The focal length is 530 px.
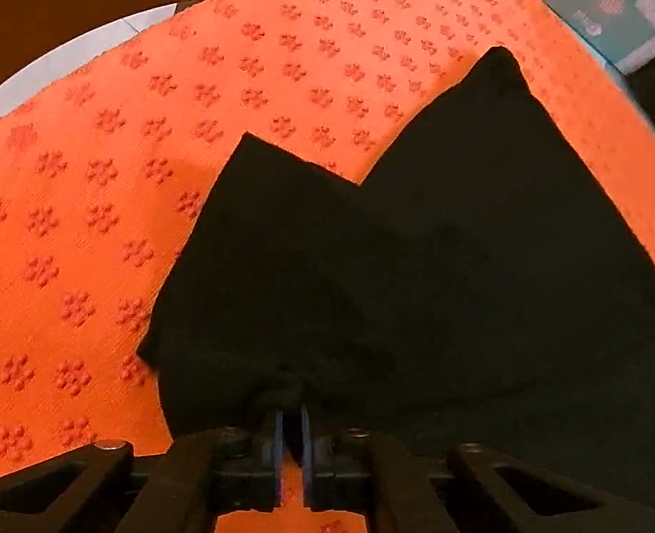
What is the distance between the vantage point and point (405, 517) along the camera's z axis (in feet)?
0.23

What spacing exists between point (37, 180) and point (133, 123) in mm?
44

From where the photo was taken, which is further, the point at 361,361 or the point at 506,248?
the point at 506,248

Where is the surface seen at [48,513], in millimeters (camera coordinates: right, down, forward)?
(-41, 36, 64)

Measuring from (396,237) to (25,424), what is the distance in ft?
0.51

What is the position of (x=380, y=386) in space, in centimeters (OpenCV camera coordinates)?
(2.0, 4.4, 19.2)

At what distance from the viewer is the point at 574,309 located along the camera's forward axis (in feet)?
0.86

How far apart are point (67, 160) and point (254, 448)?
129 millimetres

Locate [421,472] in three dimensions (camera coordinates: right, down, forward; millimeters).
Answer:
(17, 36, 89)

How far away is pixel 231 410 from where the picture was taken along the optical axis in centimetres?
15.6

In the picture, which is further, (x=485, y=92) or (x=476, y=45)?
(x=476, y=45)

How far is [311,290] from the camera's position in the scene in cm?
19.2

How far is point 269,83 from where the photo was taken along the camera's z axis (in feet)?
0.75

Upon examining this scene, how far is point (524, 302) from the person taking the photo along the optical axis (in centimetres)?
24.4

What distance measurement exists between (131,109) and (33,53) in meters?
0.28

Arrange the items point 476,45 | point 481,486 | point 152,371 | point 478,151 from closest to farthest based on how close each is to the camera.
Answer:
point 481,486 < point 152,371 < point 478,151 < point 476,45

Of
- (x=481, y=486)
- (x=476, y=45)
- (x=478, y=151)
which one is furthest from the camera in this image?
(x=476, y=45)

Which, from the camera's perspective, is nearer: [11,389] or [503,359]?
[11,389]

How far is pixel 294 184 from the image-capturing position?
202 mm

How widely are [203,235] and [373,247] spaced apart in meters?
0.07

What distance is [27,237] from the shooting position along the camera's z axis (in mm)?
158

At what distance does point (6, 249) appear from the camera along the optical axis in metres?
0.15

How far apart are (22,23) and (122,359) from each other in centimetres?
33.8
